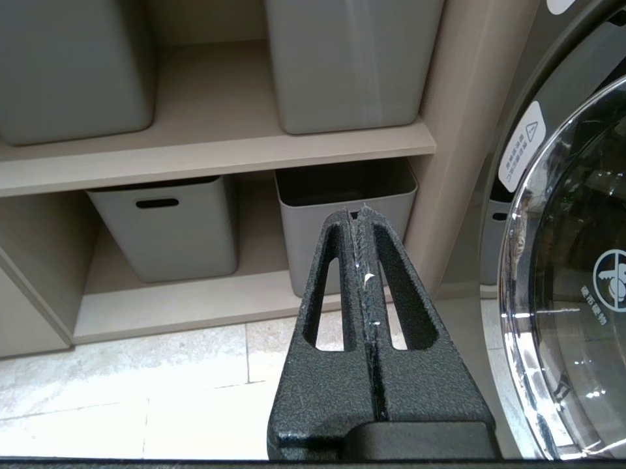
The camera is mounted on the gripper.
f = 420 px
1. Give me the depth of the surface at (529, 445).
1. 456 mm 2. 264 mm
1
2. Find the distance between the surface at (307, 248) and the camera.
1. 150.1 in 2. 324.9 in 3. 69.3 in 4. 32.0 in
4
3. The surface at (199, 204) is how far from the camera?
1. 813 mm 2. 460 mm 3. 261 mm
1
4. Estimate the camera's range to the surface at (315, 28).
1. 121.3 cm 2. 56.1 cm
2
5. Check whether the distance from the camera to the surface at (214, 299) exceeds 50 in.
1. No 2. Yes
1
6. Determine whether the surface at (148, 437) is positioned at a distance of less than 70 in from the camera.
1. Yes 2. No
1
